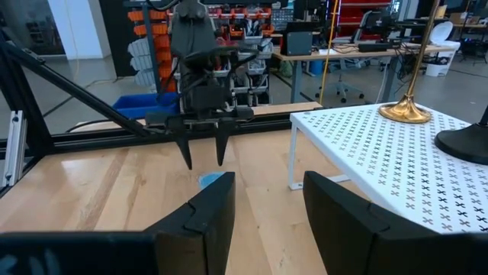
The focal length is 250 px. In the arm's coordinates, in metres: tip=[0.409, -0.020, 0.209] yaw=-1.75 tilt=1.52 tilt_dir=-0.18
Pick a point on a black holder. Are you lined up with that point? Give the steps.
Black holder: pixel (463, 143)
Where the gripper would land if it went straight down: below the picture
Offset right in the picture ~ 0.218 m
Offset up in the picture ~ 0.142 m
Picture right, in the arm's axes = (cos(yaw), sin(yaw)) = (cos(-1.75), sin(-1.75)) = (-0.178, -0.984)
Picture up, in the arm's axes = (-sin(yaw), cos(yaw)) = (0.984, -0.178)
Move = offset right * picture right + offset up * picture up = 0.218 * (-0.178, -0.984) + 0.142 * (0.984, -0.178) = (0.101, -0.240) m
New position = tip + move = (0.409, -0.020) + (0.101, -0.240) = (0.510, -0.260) m
Length of the move = sqrt(0.101**2 + (-0.240)**2) = 0.260 m
Lined up (within 0.02 m)? 0.260 >= 0.02, so no
